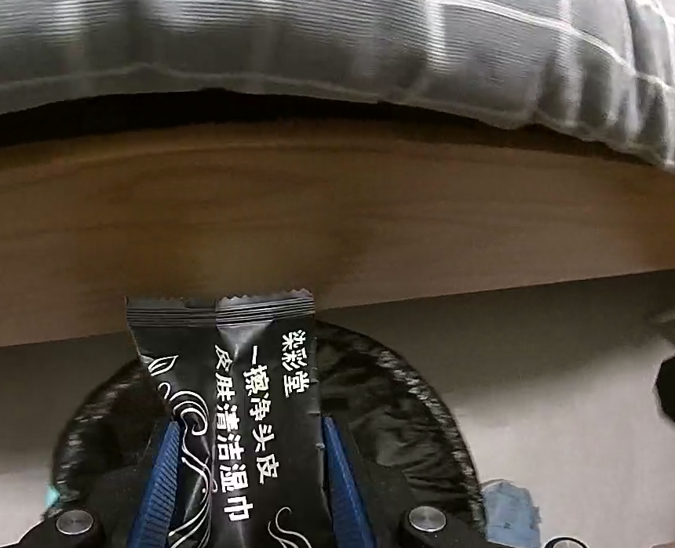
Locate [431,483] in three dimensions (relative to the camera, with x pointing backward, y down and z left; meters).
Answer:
(-0.322, 0.148, -0.072)

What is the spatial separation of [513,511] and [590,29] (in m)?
0.541

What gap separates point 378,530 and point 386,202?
17.0cm

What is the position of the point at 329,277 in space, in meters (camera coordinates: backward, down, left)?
(-0.286, 0.002, 0.005)

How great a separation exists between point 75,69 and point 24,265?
0.420 feet

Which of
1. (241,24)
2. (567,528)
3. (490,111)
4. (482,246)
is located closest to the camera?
(241,24)

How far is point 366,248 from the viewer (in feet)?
0.860

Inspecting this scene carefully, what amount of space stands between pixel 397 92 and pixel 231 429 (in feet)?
0.347

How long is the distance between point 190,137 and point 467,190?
135mm

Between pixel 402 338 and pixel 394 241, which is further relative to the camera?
pixel 402 338

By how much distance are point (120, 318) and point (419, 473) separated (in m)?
0.236

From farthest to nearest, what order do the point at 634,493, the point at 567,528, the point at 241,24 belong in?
the point at 634,493 → the point at 567,528 → the point at 241,24

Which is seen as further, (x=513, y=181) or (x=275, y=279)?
(x=275, y=279)

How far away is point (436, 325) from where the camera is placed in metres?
0.640

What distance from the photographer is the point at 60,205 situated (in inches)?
6.40

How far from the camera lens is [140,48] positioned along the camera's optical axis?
0.334 feet

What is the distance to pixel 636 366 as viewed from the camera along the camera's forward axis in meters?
0.726

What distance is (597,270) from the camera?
0.407 meters

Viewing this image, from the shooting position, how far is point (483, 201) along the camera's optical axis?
0.243m

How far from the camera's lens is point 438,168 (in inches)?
8.19

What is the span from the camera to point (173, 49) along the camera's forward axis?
10.5 centimetres

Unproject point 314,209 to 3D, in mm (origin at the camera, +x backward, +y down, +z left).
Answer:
(-215, -29, 10)
